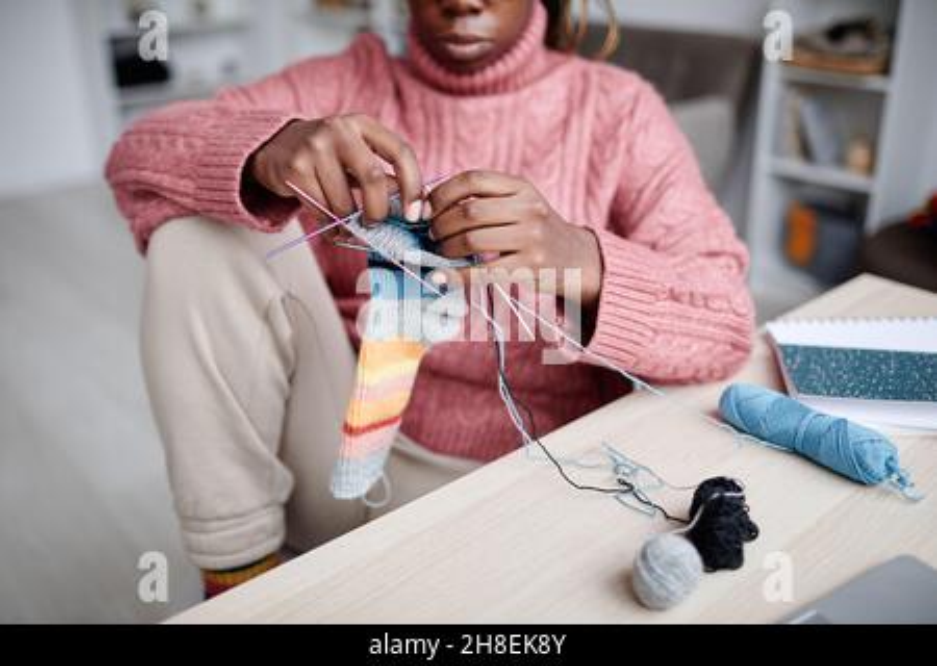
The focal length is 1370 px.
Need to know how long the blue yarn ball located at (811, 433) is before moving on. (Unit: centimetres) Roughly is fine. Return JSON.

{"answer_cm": 18}

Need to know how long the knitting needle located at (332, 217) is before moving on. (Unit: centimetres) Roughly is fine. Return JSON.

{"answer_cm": 18}

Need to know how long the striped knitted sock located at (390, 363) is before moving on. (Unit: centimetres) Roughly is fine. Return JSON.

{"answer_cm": 27}

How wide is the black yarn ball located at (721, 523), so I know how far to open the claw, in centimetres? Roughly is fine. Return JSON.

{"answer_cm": 6}

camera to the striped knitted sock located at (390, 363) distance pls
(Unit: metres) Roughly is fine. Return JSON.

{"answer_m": 1.32}

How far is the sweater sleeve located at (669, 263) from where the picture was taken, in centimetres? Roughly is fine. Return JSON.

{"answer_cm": 139}

